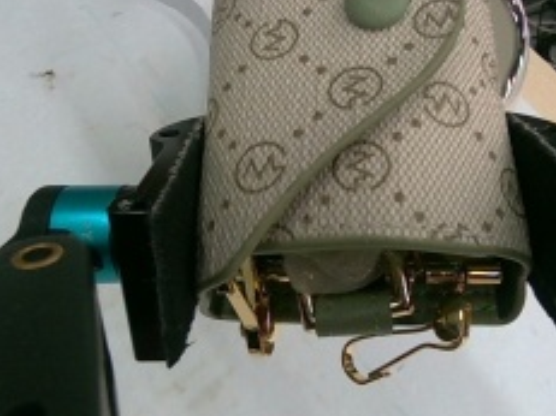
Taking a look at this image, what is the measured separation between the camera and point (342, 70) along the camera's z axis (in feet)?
0.307

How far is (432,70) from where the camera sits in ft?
0.296

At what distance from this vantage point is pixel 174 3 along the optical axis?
11.98 inches

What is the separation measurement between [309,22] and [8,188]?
7.34 inches

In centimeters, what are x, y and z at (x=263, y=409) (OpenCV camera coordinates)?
(-0.5, 8.1, 21.3)

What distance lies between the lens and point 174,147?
98 millimetres

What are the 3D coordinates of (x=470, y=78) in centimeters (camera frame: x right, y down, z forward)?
(3.6, -2.4, 9.3)

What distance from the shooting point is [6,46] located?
0.274 m

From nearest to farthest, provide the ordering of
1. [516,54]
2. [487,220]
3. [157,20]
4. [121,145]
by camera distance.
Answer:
[487,220]
[516,54]
[121,145]
[157,20]

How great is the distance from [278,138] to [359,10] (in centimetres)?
2.9

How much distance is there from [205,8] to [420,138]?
9.43 inches

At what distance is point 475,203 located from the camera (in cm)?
8.7

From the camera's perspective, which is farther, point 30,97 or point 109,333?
point 30,97

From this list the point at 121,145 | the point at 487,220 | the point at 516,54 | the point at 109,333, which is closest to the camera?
the point at 487,220

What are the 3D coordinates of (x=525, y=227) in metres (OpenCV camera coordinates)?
(0.046, 0.004, 0.094)

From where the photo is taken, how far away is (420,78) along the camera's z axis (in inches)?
3.57

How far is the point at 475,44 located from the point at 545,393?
0.669ft

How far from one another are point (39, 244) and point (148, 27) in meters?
0.246

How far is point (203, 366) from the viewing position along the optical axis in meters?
0.217

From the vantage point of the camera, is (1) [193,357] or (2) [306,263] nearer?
(2) [306,263]

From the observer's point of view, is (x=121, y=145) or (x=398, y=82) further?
(x=121, y=145)

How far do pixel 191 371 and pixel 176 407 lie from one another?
0.014m

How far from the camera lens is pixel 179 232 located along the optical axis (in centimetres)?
8.9
